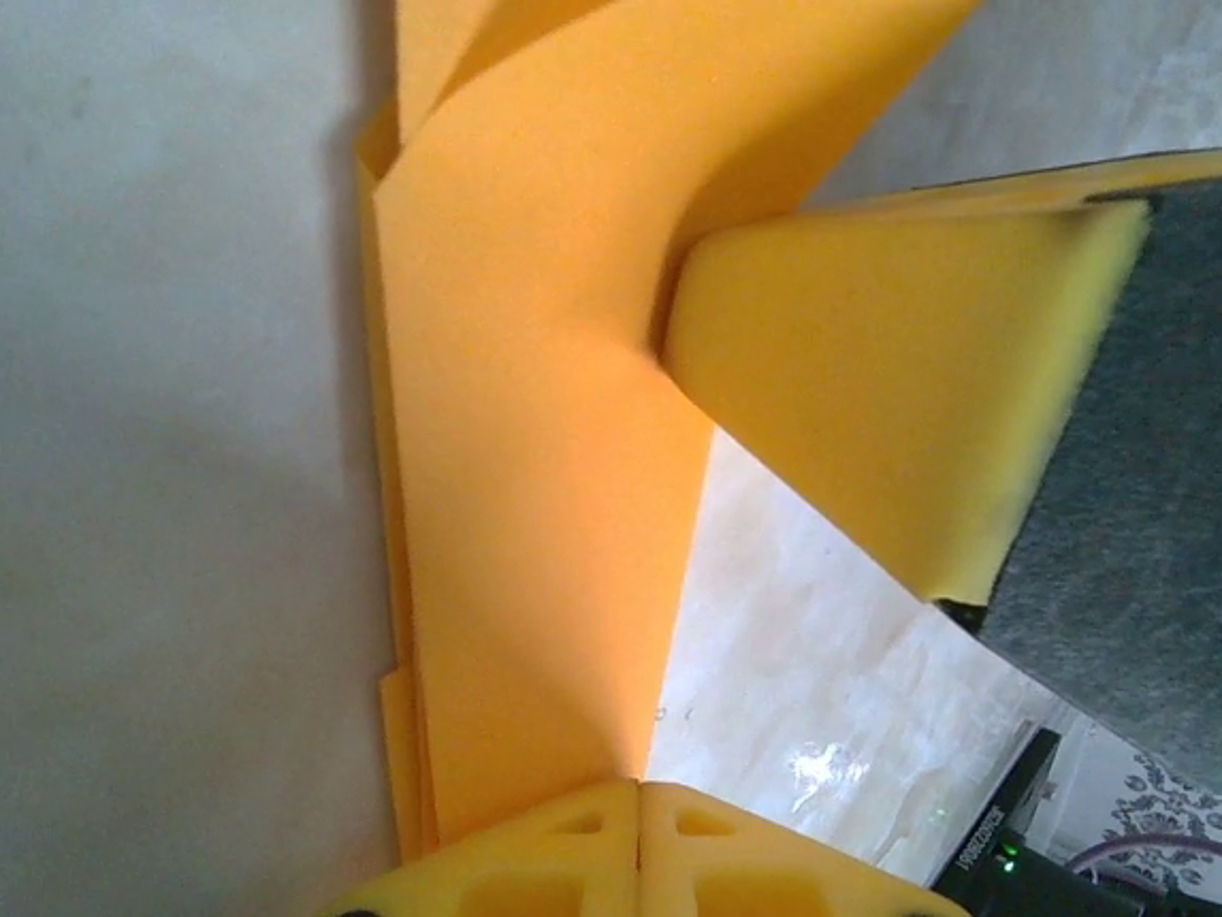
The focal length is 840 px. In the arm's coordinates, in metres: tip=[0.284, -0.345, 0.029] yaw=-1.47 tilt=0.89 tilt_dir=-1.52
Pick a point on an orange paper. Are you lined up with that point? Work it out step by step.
Orange paper: pixel (523, 491)
Where the gripper would land if lowered vertically: (579, 786)
Offset right in the picture: about -0.005 m
Offset up in the picture: about 0.041 m
Picture right, in the arm's axes = (cos(yaw), sin(yaw)) = (cos(-1.47), sin(-1.47)) = (0.101, -0.995)
Picture up, in the arm's axes = (-sin(yaw), cos(yaw)) = (0.995, 0.101)
Move = offset right * picture right + offset up * picture up = -0.005 * (0.101, -0.995) + 0.041 * (0.995, 0.101) = (0.040, 0.009) m
New position = tip + move = (0.284, -0.345) + (0.040, 0.009) = (0.324, -0.336) m
Distance to move = sqrt(0.040^2 + 0.009^2) = 0.041 m
Lined up (within 0.02 m)? 0.041 >= 0.02, so no
